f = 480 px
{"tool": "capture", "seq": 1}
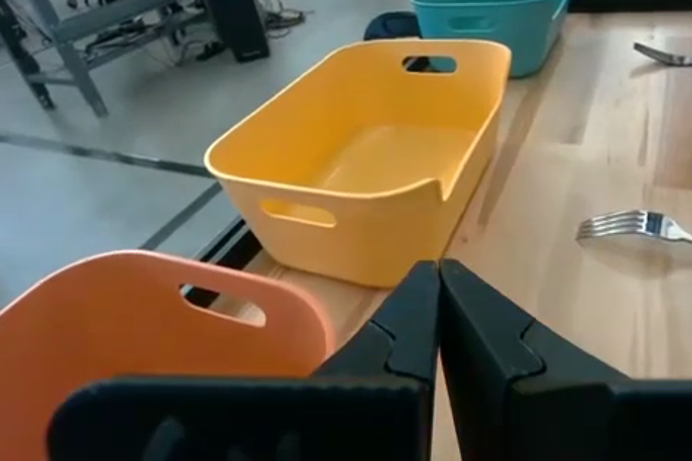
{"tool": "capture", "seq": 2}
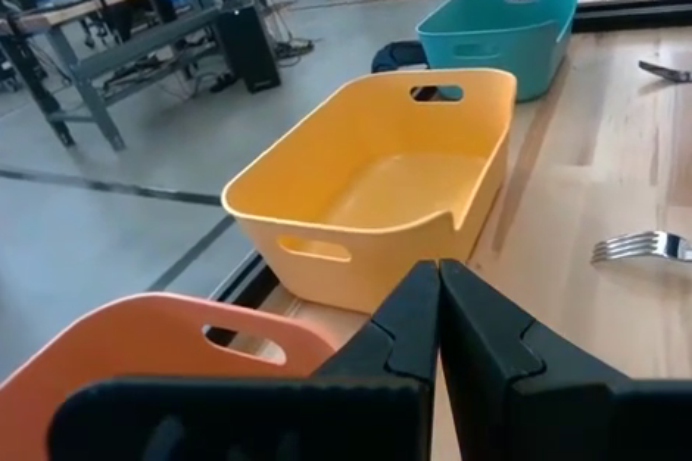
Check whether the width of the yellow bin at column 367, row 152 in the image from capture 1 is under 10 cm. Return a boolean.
False
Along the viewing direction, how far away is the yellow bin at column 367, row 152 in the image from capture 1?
Roughly 39.7 cm.
